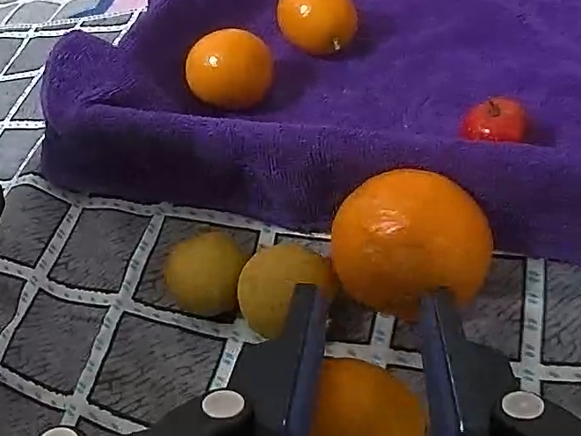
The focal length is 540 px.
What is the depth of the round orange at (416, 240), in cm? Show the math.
True span ~ 4.1 cm
Endpoints: (333, 264), (487, 220)
Apparent span = sqrt((487 - 333)**2 + (264 - 220)**2) = 160 px
Depth = focal length * true span / apparent span = 540 * 4.1 / 160 = 13.8 cm
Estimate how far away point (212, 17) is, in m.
0.23
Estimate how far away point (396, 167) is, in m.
0.15
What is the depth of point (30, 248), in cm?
17.3
